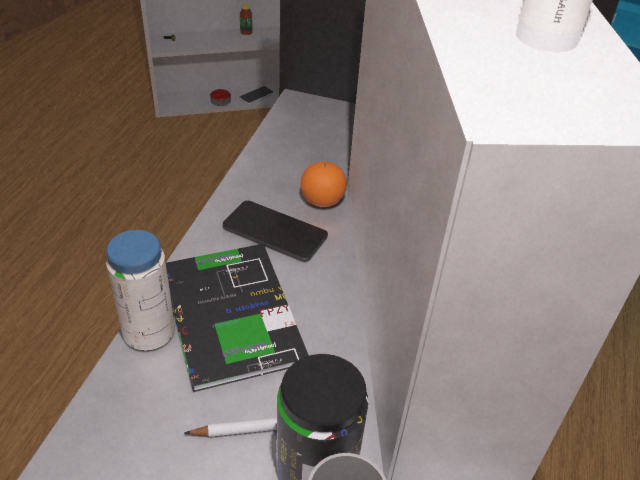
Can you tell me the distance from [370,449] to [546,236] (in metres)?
0.388

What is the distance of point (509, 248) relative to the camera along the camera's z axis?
498mm

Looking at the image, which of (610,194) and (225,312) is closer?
(610,194)

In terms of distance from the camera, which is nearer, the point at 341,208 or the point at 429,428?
the point at 429,428

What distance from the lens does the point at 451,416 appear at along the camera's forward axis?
647mm

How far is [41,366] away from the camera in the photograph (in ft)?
6.182

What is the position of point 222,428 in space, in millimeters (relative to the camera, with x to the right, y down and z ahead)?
(-110, 212, 774)

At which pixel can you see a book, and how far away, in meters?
(232, 317), 0.893 meters

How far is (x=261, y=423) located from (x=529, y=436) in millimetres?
292

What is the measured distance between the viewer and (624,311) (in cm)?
213.9

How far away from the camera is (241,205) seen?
1064 millimetres

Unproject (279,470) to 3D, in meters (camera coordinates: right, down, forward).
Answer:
(-0.043, 0.244, 0.727)

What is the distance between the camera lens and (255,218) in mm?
1043

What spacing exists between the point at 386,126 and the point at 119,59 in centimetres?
266.9

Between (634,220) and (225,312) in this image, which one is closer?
(634,220)

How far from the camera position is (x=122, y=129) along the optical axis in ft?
8.928

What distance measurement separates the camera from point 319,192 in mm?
1040

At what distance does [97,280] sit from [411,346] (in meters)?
1.703
